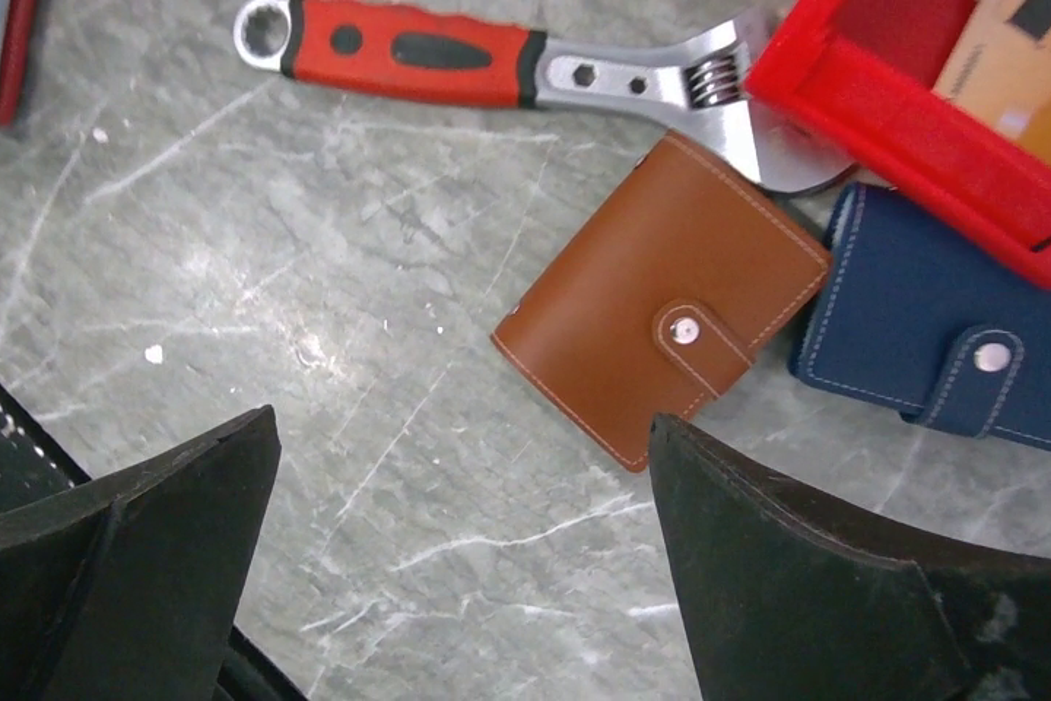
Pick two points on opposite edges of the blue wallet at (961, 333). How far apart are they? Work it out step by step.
Physical span ≈ 6.0 cm
Endpoints: (933, 429), (985, 254)
Apparent span = √((985 − 933)² + (429 − 254)²) = 183 px
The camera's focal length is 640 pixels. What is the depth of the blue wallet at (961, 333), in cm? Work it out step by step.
Depth = focal length × physical span ÷ apparent span = 640 × 6.0 ÷ 183 = 21.0 cm
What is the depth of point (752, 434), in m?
0.248
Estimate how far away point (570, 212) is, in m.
0.256
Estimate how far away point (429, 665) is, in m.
0.282
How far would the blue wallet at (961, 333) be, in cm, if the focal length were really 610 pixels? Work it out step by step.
Depth = focal length × physical span ÷ apparent span = 610 × 6.0 ÷ 183 = 20.0 cm
